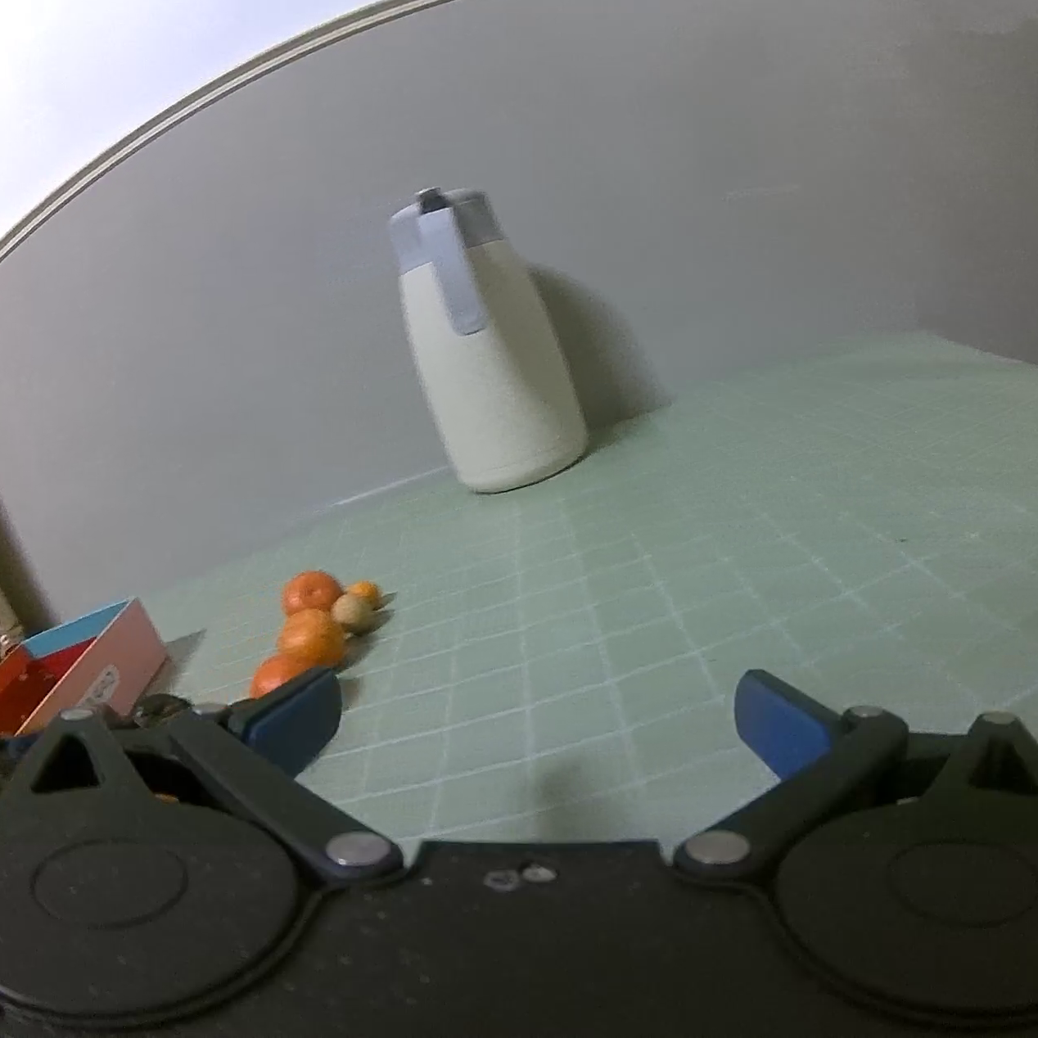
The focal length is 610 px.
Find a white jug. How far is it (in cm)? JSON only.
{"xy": [494, 374], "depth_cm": 51.0}
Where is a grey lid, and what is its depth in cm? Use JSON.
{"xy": [475, 219], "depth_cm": 48.4}
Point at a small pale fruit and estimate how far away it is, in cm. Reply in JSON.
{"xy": [352, 611], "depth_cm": 37.1}
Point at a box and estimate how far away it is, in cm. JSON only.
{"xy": [106, 655], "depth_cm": 36.9}
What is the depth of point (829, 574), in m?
0.272
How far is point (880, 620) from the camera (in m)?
0.226
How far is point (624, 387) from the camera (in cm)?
65.6
